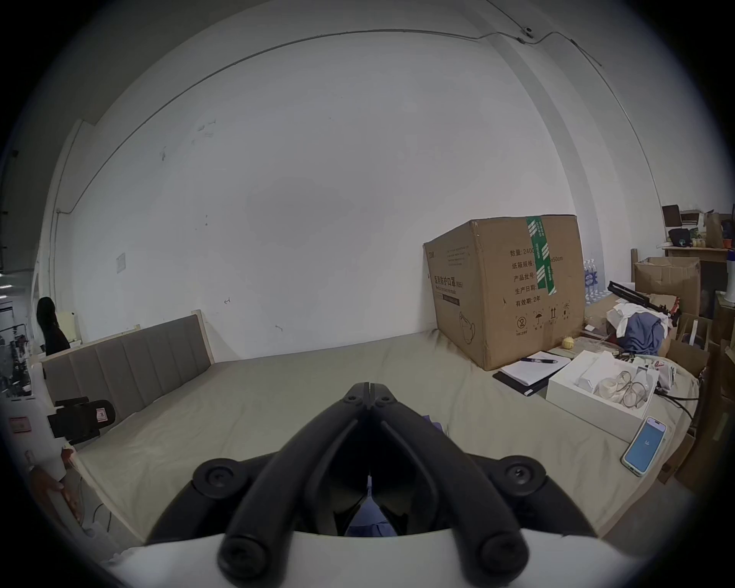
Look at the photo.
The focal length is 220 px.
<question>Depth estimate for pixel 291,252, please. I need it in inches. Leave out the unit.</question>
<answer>47.4</answer>
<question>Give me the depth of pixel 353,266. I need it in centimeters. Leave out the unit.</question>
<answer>121.8</answer>
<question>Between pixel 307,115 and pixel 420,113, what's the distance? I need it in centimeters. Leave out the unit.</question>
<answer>76.6</answer>
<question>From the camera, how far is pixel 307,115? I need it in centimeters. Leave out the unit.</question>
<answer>112.0</answer>
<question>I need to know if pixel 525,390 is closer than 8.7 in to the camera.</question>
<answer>no</answer>
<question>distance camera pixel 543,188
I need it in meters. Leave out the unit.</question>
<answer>1.173</answer>
